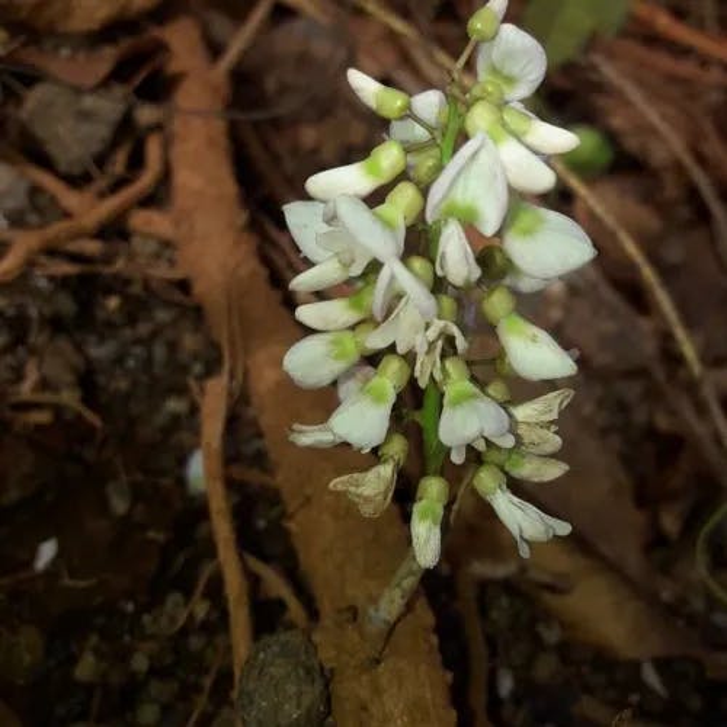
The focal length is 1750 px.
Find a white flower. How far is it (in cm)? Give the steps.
Position in the image: (354, 419)
Opposite edges: (298, 445), (396, 396)
Apparent size = √((396 − 298)² + (445 − 396)²) = 110 px
True size ≈ 1.6 cm
Depth = focal length × true size / apparent size = 1750 × 1.6 / 110 = 25.5 cm
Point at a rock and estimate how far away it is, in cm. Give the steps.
Position in the image: (71, 122)
Opposite edges: (21, 111), (114, 131)
Apparent size = √((114 − 21)² + (131 − 111)²) = 95 px
True size ≈ 2.0 cm
Depth = focal length × true size / apparent size = 1750 × 2.0 / 95 = 36.8 cm
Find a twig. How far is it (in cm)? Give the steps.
Position in the image: (224, 522)
Opposite edges: (210, 380), (239, 679)
Apparent size = √((239 − 210)² + (679 − 380)²) = 300 px
True size ≈ 5.4 cm
Depth = focal length × true size / apparent size = 1750 × 5.4 / 300 = 31.5 cm
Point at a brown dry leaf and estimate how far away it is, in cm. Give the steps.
Position in the image: (86, 60)
Opposite edges: (7, 61), (163, 48)
Apparent size = √((163 − 7)² + (61 − 48)²) = 157 px
True size ≈ 3.3 cm
Depth = focal length × true size / apparent size = 1750 × 3.3 / 157 = 36.8 cm
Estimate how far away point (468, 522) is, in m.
0.33
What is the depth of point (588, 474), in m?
0.34
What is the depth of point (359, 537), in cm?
30.3
